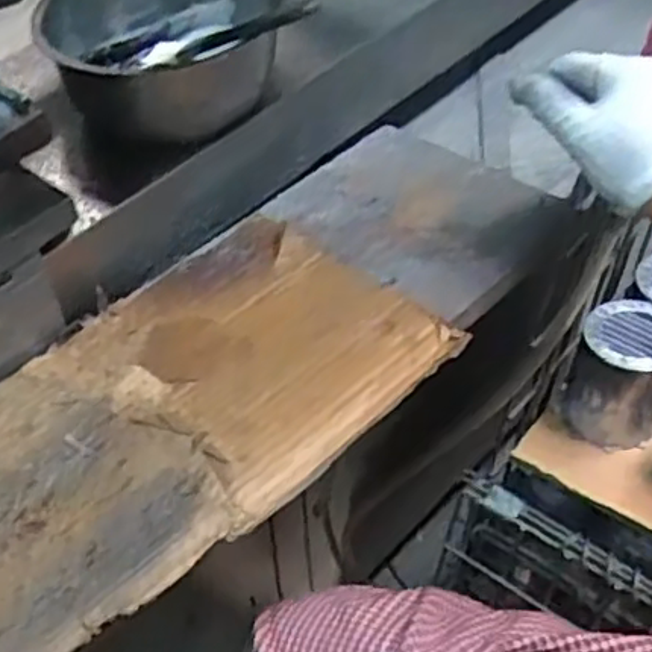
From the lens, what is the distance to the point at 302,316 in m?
0.610

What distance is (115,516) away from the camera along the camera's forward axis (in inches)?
19.48

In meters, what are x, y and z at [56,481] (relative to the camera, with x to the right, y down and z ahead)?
(-0.167, 0.096, 0.519)

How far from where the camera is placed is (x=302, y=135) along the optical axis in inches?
29.85

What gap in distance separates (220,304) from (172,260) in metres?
0.112

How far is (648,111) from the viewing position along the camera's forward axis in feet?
1.795

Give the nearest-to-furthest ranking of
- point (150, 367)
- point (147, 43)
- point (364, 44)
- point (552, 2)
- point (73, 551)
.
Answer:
point (73, 551) < point (150, 367) < point (147, 43) < point (364, 44) < point (552, 2)

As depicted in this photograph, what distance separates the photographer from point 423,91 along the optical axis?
0.865m

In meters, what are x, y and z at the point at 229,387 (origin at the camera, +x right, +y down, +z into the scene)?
(-0.063, 0.041, 0.562)

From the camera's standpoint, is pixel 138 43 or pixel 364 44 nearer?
pixel 138 43

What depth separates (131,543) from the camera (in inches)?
19.01

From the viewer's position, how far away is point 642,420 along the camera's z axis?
2.677 feet

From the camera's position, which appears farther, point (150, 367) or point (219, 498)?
point (150, 367)

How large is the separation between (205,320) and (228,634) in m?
0.503

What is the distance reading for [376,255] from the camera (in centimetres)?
65.1

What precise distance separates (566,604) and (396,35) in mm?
560

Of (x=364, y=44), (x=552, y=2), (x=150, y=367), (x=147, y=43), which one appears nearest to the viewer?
(x=150, y=367)

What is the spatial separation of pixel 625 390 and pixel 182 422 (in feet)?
1.395

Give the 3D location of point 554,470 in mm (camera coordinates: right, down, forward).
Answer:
(210, 135, 807)

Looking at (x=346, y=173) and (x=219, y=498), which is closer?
(x=219, y=498)

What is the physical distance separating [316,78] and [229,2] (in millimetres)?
92

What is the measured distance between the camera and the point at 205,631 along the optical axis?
94.8 centimetres

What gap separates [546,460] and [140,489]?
44.1 cm
